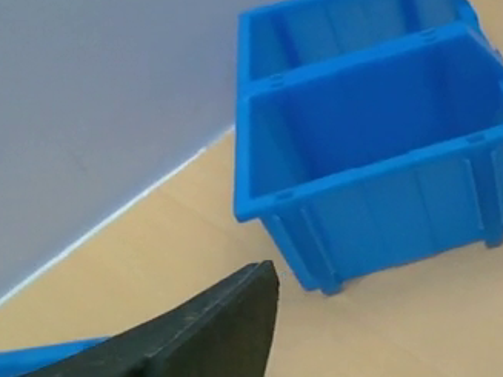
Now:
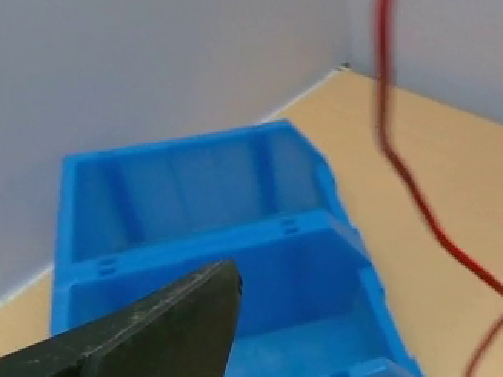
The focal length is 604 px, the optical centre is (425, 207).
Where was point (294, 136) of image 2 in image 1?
out of view
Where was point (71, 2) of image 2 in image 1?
out of view
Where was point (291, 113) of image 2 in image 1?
out of view
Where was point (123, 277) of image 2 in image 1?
[290, 88]
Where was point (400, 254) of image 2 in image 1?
out of view
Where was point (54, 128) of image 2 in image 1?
out of view
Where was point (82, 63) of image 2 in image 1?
out of view
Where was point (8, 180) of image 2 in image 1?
[201, 38]
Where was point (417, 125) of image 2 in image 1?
out of view
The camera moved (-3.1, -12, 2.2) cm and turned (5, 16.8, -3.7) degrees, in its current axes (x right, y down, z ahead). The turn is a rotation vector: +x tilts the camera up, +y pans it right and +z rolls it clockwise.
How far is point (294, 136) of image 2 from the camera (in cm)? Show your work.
In image 1: out of view, so can't triangulate
Estimated depth ≈ 59.2 cm
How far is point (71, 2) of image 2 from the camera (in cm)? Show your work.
In image 1: out of view, so can't triangulate
Estimated depth ≈ 50.6 cm
